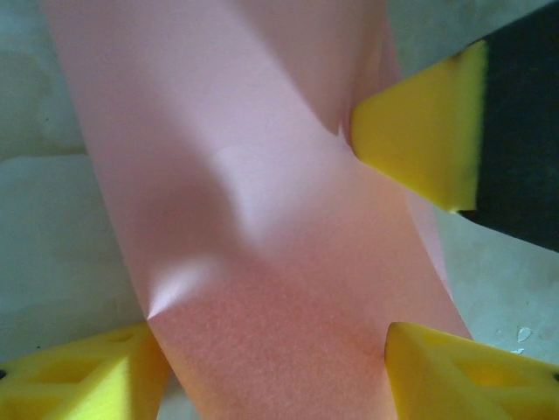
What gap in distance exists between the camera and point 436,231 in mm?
128

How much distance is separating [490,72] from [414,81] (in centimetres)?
1.7

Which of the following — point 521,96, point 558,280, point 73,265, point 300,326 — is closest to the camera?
point 521,96

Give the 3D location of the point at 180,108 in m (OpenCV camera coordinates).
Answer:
(-0.024, -0.026, 0.087)

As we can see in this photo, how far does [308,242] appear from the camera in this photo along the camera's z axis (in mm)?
105

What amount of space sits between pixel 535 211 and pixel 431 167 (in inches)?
0.85

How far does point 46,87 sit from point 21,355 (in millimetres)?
64

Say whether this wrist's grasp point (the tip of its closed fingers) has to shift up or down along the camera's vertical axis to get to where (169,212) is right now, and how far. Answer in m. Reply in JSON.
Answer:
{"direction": "up", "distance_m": 0.034}

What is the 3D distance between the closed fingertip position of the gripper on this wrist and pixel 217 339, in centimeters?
1.7

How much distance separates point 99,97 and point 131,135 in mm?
11

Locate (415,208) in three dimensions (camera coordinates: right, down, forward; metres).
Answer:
(0.050, -0.002, 0.122)

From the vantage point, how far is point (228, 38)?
0.294ft

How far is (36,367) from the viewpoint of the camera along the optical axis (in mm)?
66

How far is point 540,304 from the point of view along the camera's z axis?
157mm

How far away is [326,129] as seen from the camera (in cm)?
10.4

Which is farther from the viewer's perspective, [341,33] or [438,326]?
[438,326]

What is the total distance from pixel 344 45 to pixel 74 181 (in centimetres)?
8.5

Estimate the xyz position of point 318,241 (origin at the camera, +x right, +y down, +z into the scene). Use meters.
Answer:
(0.014, 0.009, 0.106)

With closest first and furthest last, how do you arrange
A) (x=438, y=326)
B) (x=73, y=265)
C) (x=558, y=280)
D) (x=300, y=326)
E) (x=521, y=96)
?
(x=521, y=96) < (x=73, y=265) < (x=300, y=326) < (x=438, y=326) < (x=558, y=280)

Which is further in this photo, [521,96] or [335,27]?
[335,27]

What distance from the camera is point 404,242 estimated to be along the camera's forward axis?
0.397 ft

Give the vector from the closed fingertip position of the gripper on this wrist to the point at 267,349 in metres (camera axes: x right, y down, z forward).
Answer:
(-0.003, 0.007, 0.009)

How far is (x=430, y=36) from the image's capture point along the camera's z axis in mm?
117

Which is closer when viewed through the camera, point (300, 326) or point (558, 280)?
point (300, 326)

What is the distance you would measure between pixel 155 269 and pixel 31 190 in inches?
1.36

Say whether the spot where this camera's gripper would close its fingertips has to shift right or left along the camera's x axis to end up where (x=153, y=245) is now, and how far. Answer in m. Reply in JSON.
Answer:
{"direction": "left", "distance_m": 0.032}

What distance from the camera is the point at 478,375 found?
7.2 centimetres
